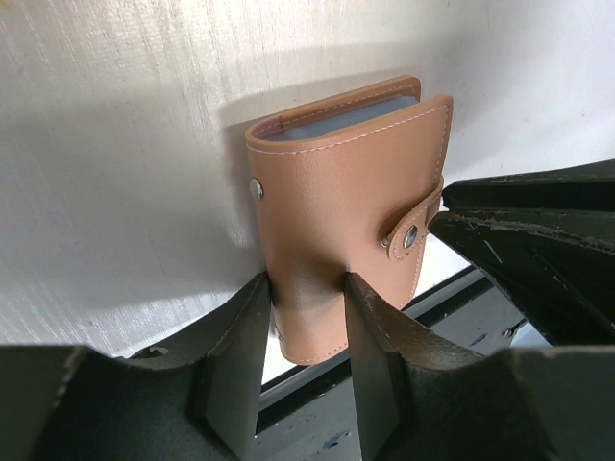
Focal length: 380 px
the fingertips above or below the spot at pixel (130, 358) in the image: above
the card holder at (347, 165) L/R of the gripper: right
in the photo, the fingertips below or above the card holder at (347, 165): below
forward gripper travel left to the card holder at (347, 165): 0.011 m
